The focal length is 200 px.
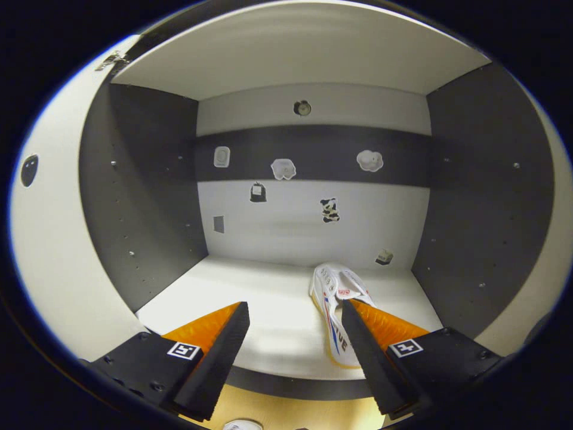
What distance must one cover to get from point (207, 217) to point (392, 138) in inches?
17.18

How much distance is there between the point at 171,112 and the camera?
10.74 inches

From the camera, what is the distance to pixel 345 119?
0.298m

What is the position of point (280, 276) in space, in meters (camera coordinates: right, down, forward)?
(-0.013, 0.139, 0.366)

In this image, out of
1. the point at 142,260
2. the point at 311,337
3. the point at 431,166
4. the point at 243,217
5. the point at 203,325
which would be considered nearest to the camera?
the point at 203,325

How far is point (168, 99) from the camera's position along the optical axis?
251mm

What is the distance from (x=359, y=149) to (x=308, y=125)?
0.344 feet

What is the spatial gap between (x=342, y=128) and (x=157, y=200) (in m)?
0.363

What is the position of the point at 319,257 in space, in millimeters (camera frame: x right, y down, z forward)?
(69, 103, 393)

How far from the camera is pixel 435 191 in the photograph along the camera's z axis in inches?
10.74

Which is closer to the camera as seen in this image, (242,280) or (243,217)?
(242,280)

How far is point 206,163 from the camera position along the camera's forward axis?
14.96 inches

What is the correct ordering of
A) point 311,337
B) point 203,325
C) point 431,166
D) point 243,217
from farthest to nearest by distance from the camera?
point 243,217 → point 431,166 → point 311,337 → point 203,325

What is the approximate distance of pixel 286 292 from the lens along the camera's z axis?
0.311 metres

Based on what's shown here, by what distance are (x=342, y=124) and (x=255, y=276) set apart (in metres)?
0.372

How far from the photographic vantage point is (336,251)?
0.380 meters

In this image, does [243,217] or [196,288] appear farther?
[243,217]

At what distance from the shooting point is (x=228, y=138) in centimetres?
35.4

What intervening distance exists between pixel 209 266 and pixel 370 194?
0.380 metres

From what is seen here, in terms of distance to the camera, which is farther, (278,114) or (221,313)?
(278,114)

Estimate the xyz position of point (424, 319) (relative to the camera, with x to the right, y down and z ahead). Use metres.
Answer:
(0.213, 0.183, 0.194)

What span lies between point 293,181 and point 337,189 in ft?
0.279

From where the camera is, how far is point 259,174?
36.6cm
